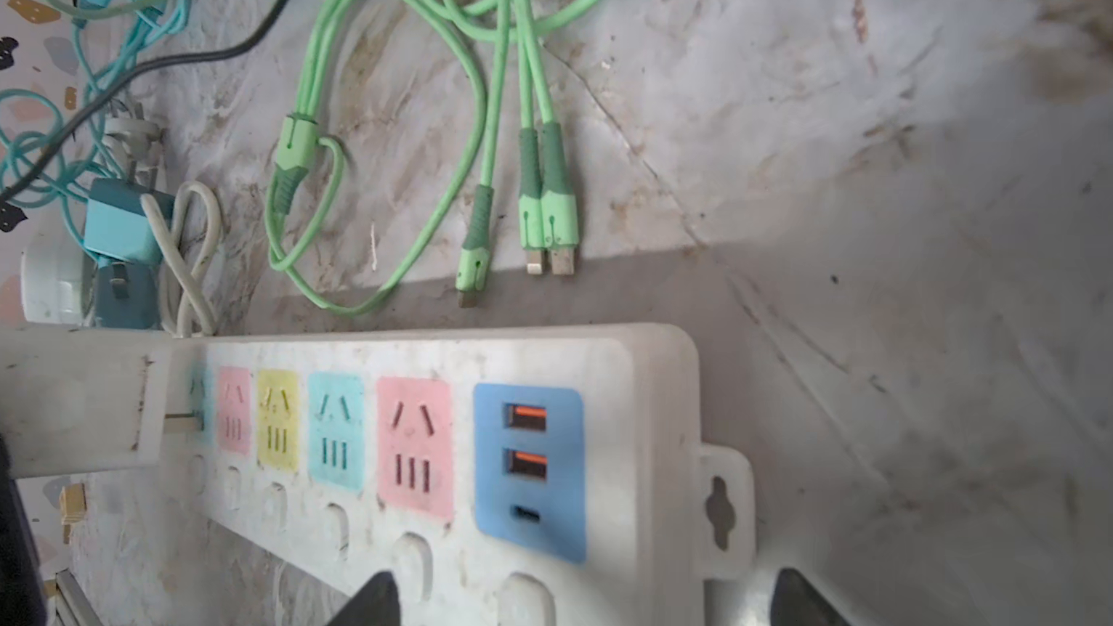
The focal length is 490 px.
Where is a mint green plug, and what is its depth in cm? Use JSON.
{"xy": [473, 269], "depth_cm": 15.5}
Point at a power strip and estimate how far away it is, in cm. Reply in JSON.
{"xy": [502, 465], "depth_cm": 10.3}
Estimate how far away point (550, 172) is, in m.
0.134
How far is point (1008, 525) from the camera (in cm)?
8.5
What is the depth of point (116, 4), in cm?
33.7
